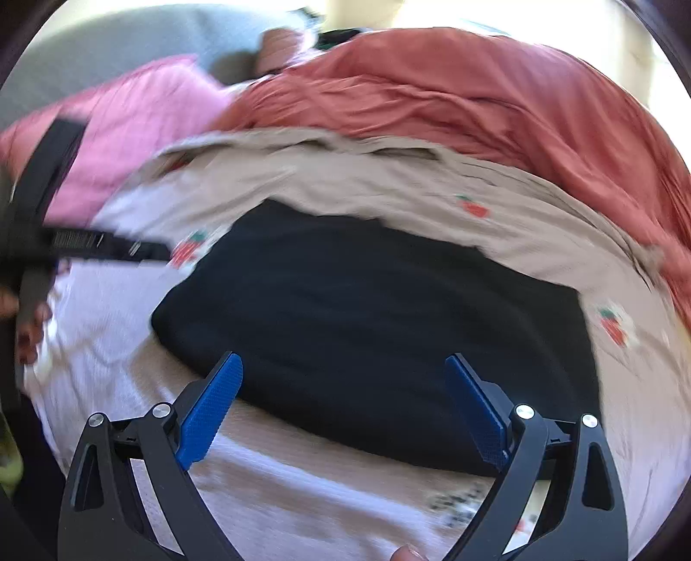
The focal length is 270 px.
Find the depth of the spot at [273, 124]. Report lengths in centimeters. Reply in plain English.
The spot at [273, 124] is at a depth of 54.6 centimeters.
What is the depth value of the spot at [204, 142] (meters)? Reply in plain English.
The depth of the spot at [204, 142] is 0.428 meters.
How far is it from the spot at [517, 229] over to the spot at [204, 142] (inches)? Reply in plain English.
The spot at [517, 229] and the spot at [204, 142] are 23.2 inches apart.
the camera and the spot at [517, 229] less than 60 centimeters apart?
yes
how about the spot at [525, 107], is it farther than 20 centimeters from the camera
yes
